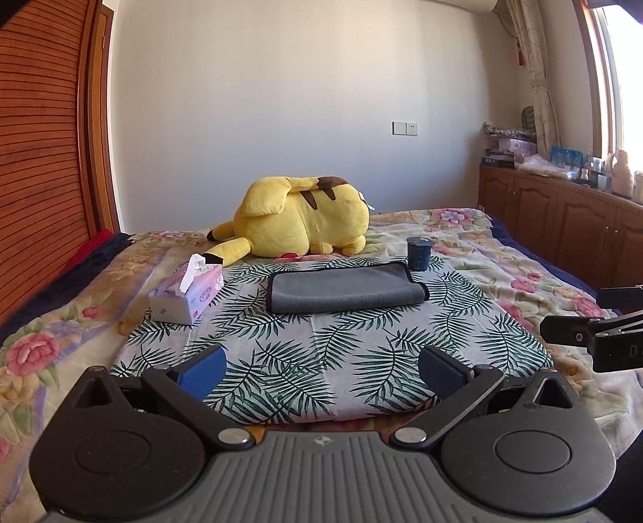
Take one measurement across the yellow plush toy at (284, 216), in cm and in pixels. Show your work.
Real size ≈ 21.7 cm
Edge pixels: (281, 176), (287, 253)
Size in the image = √((287 - 281)² + (253 - 176)²) = 77 px
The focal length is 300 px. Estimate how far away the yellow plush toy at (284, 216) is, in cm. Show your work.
Depth = focal length × real size / size in the image = 300 × 21.7 / 77 = 84.5 cm
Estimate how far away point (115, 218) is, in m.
1.59
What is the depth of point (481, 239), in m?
0.96
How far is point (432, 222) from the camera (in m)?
1.09
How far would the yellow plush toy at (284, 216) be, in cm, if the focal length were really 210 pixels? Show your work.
Depth = focal length × real size / size in the image = 210 × 21.7 / 77 = 59.2 cm
